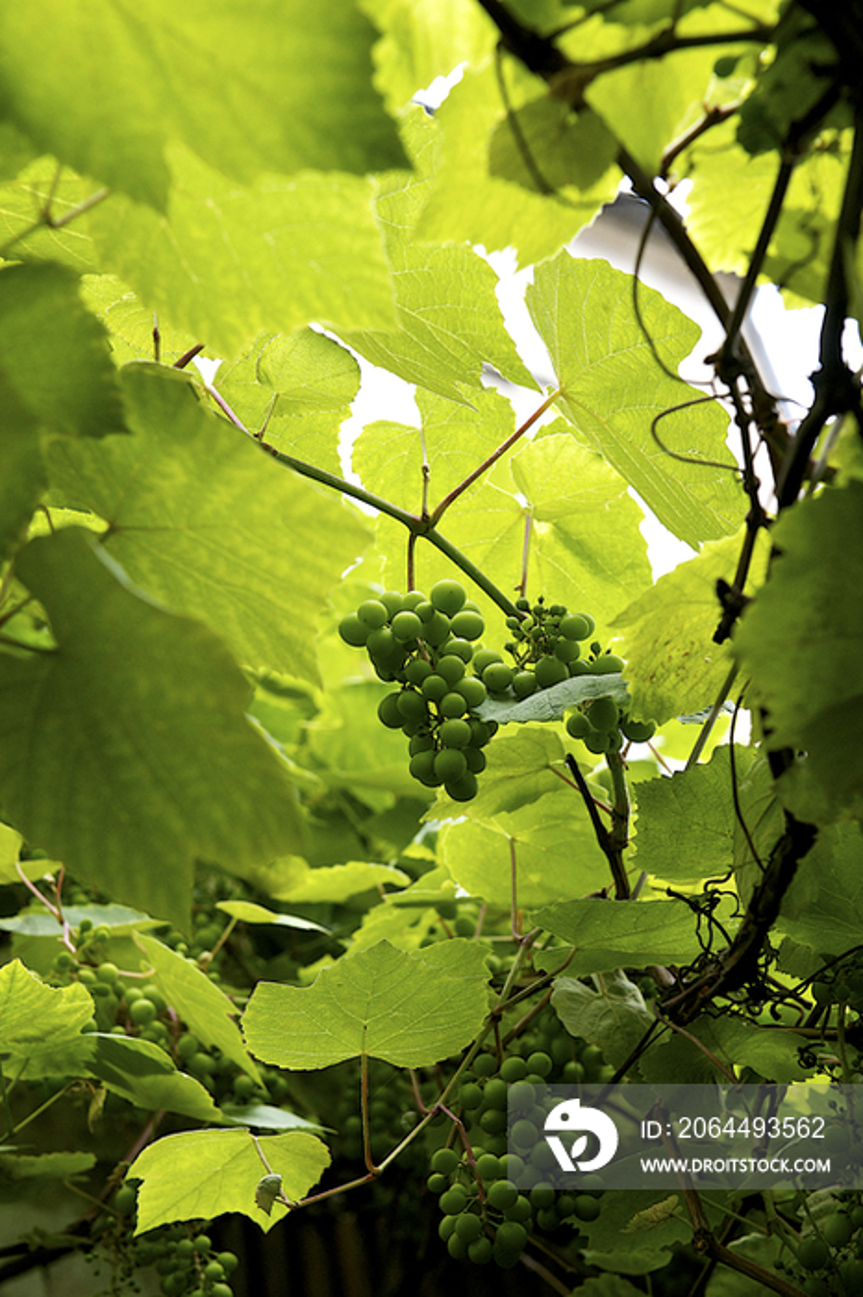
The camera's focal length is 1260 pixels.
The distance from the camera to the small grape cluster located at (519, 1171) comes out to 0.706 meters.
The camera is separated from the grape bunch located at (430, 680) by 0.626 meters.
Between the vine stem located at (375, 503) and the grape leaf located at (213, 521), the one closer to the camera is the grape leaf.
